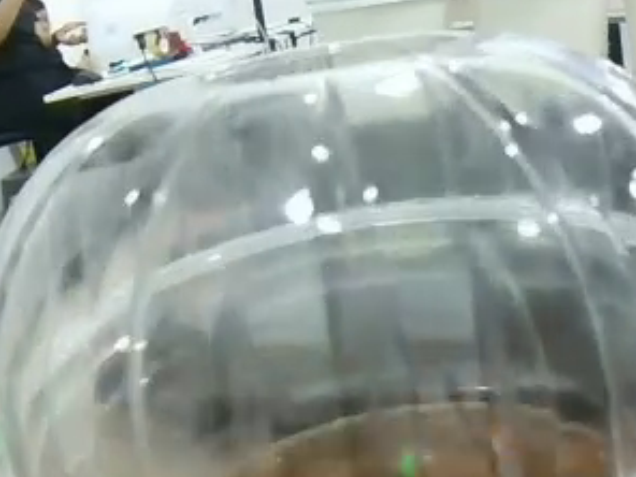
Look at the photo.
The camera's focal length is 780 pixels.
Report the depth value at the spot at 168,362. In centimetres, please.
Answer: ~7.5 centimetres
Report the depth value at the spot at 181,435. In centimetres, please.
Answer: ~7.2 centimetres
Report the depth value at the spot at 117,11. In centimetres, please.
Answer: ~220.4 centimetres
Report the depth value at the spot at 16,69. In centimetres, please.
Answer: ~249.7 centimetres
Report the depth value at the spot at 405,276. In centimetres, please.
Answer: ~7.4 centimetres
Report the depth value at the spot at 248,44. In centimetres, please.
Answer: ~239.9 centimetres
